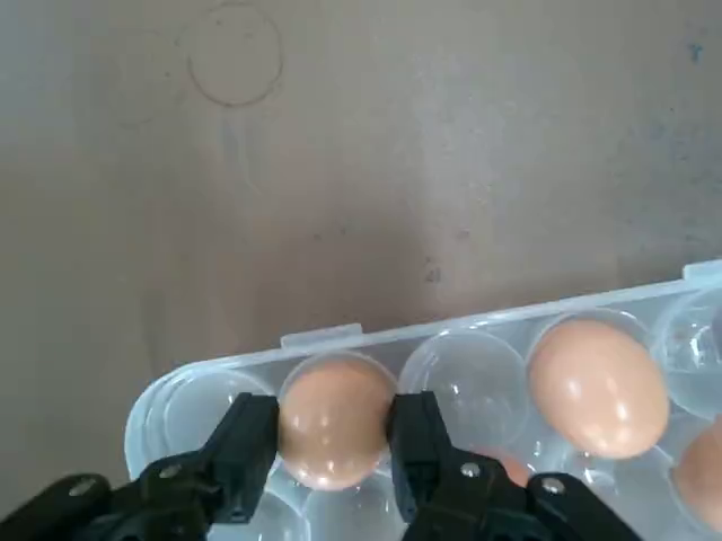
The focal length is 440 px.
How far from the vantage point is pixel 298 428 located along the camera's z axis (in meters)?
0.126

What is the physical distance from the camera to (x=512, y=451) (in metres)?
0.166

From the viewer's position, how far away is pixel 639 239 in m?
0.180

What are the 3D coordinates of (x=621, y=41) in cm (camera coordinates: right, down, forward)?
(10.4, -9.5, 17.5)

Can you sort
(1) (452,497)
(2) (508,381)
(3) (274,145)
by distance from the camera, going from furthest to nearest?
(3) (274,145) → (2) (508,381) → (1) (452,497)

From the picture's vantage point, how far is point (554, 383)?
0.148 meters

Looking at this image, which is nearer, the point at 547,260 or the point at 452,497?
the point at 452,497

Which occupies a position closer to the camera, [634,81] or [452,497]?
[452,497]

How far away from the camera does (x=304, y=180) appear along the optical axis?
0.618 feet

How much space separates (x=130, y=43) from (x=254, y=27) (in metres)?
0.056

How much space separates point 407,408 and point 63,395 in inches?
6.88

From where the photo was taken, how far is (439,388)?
173 mm

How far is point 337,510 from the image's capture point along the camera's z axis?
0.181 m

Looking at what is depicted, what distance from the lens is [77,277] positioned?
0.200 meters

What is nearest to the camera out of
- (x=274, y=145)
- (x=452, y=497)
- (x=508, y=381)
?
(x=452, y=497)

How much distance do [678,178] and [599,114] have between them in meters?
0.042

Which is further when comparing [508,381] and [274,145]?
[274,145]

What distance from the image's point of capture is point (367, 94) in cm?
18.4

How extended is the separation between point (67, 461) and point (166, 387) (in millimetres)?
92

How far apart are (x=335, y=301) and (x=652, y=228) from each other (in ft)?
0.447

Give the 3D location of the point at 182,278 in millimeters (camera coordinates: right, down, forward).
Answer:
(-82, 2, 196)

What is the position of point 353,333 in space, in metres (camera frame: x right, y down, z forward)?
(-0.004, 0.021, 0.159)

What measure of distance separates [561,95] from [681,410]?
0.432 feet
